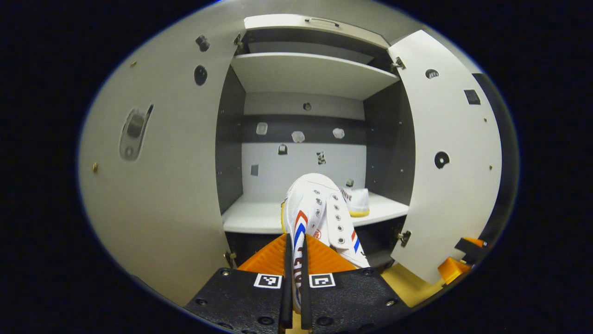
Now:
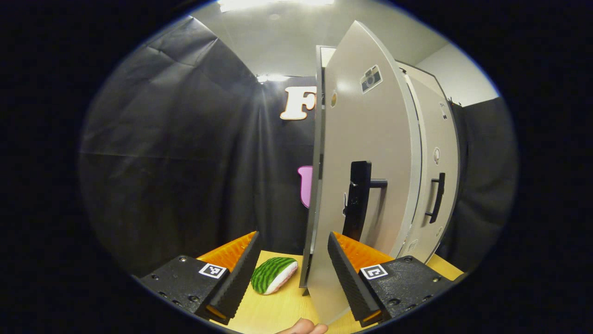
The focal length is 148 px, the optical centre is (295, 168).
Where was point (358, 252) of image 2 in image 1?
on the gripper
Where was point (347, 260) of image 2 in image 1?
on the gripper
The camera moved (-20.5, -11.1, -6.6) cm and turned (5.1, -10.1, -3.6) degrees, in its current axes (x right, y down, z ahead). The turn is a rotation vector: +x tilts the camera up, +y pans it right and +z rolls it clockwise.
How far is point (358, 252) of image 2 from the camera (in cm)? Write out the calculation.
Match in image 1: it moves with the camera, so can't triangulate
Depth by eye ≈ 9.2 cm
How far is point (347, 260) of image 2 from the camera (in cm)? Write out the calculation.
Match in image 1: it moves with the camera, so can't triangulate
Depth by eye ≈ 8.3 cm
